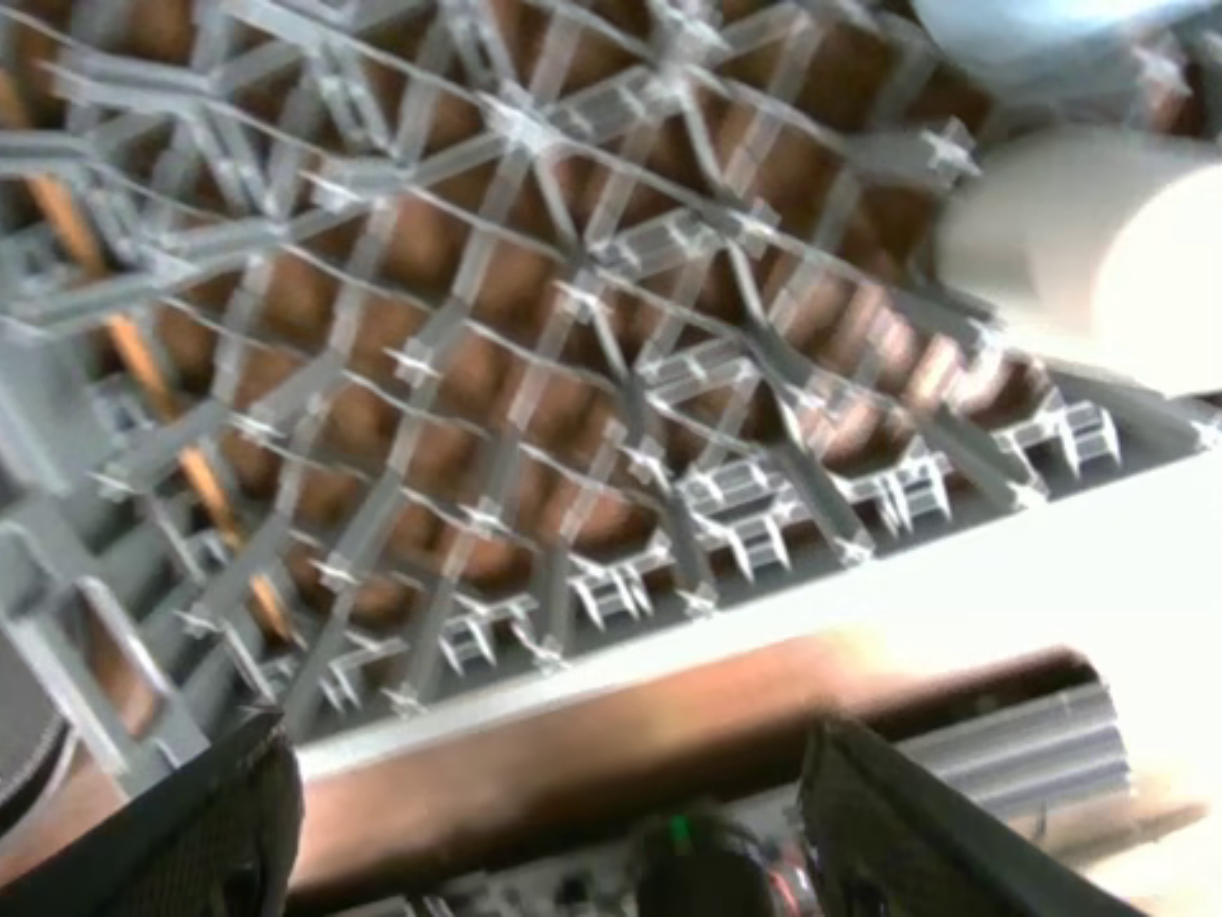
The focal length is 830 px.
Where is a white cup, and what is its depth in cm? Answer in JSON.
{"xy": [1139, 245], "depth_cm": 20.4}
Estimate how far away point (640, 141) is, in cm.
29.5
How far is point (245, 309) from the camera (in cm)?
32.2
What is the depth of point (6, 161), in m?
0.28
